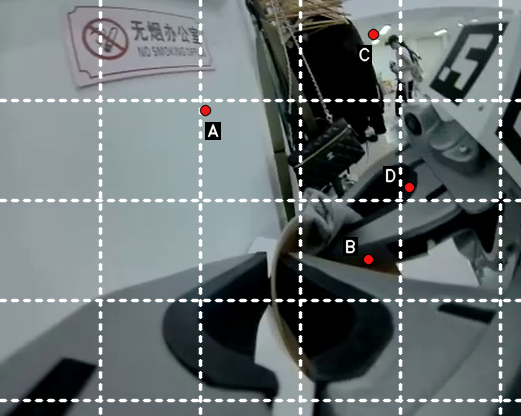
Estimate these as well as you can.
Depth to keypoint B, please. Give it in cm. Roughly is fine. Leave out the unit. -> 11
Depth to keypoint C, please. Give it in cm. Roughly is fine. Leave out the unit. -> 338
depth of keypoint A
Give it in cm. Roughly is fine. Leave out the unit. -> 29
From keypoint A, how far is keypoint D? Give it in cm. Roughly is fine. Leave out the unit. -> 32
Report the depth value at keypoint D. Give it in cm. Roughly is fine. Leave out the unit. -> 10
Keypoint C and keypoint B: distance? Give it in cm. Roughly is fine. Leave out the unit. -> 704
